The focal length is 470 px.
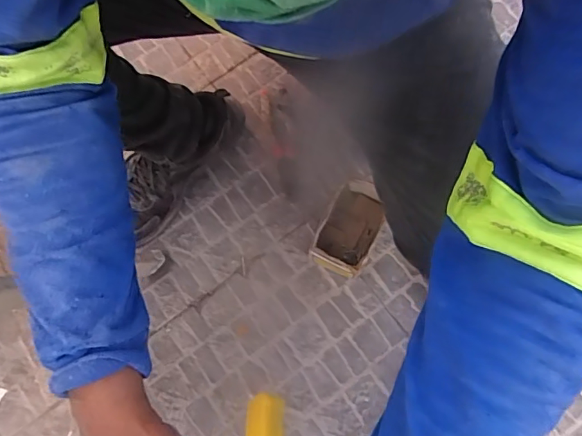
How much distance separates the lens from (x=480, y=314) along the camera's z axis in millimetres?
236

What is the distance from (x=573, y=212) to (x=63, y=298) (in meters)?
0.28

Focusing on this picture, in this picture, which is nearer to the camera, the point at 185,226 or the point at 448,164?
the point at 448,164

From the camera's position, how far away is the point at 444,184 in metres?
0.42

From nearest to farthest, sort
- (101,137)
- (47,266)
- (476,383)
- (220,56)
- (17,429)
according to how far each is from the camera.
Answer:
(476,383)
(47,266)
(101,137)
(17,429)
(220,56)

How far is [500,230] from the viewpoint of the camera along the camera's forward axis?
0.25 meters

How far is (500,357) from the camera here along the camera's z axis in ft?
0.73

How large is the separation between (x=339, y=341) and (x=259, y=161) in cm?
31.7

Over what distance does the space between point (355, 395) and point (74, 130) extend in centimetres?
55.8

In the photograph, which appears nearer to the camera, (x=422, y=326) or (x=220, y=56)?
(x=422, y=326)

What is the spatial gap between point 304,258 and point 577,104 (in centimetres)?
58.9

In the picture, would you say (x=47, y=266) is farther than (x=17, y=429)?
No

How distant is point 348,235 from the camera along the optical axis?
29.11 inches

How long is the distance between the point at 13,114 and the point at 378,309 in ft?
1.89

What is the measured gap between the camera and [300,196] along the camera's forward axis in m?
0.78

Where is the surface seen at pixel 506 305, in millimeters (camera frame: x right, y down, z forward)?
(108, 44, 232)

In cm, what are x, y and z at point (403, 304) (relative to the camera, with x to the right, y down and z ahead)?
(17.5, 13.3, 72.1)

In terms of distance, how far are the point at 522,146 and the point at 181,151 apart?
0.52 metres

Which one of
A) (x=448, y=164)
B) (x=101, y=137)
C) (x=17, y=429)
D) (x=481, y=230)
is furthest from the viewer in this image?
(x=17, y=429)

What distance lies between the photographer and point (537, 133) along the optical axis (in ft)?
0.70

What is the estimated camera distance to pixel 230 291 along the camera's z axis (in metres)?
0.73

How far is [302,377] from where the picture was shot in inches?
28.16

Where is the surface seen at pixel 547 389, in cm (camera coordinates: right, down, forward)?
(12.3, 8.2, 22.1)
